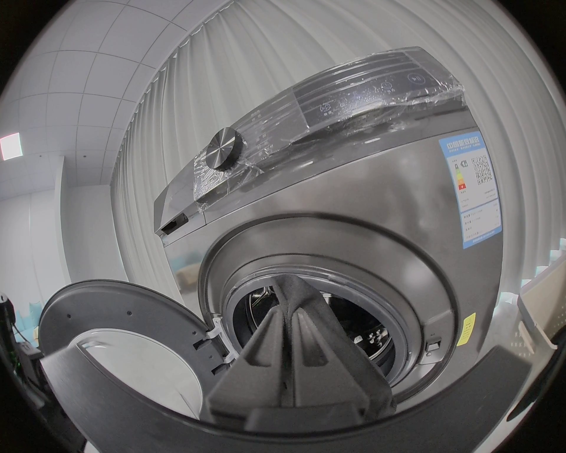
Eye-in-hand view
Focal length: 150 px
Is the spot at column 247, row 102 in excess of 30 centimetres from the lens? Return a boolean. true
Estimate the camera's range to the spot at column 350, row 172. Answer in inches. 5.3
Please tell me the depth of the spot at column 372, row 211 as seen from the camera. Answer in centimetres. 13.3
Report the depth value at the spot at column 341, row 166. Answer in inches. 5.4
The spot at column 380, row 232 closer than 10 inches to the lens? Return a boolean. true
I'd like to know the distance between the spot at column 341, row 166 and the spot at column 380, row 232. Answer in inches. 2.9
